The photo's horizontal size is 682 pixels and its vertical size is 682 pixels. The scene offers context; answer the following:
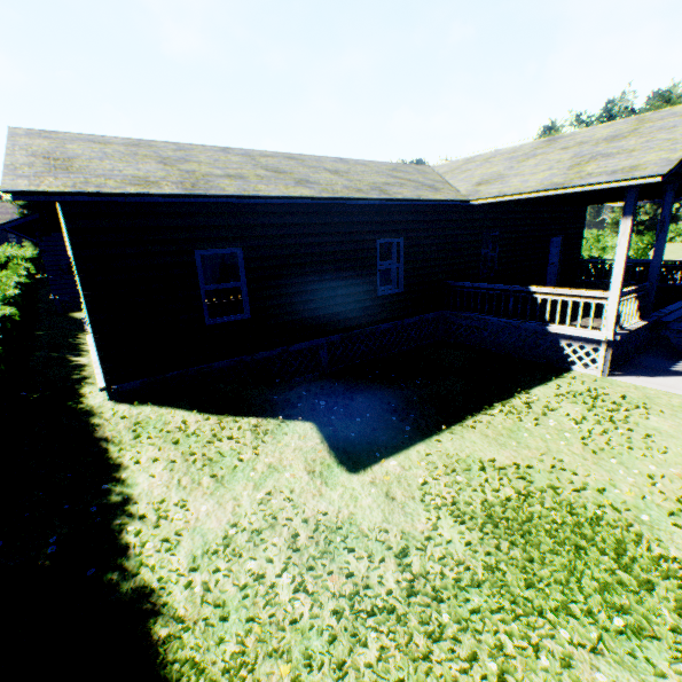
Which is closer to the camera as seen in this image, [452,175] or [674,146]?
[674,146]

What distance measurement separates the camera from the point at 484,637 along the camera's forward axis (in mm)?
3350

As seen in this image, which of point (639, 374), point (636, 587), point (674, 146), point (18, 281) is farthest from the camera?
point (18, 281)

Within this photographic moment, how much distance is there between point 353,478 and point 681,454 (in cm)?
531

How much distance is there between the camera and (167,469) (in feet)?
18.6

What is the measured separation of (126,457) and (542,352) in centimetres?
1106

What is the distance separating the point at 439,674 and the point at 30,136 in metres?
12.4

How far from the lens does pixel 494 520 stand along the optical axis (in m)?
4.67

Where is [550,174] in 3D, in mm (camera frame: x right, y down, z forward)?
(5426, -4295, 9642)

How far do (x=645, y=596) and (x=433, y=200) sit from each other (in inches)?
341

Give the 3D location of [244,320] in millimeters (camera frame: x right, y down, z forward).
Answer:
(-2250, -477, 8559)

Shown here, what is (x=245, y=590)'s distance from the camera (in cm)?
388

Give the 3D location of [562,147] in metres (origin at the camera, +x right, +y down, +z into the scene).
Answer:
(6.94, -6.07, 11.71)

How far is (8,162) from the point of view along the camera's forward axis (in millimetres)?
6205

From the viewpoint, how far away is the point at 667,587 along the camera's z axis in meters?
3.71

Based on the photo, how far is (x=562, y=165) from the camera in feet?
32.8

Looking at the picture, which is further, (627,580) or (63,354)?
(63,354)

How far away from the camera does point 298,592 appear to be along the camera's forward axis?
3.87 m

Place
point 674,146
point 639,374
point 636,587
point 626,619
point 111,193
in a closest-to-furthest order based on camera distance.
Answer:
point 626,619 → point 636,587 → point 111,193 → point 674,146 → point 639,374

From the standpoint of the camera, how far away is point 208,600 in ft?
12.4

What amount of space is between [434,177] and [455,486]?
12.4 metres

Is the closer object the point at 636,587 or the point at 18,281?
the point at 636,587

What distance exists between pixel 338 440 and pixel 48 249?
755 inches
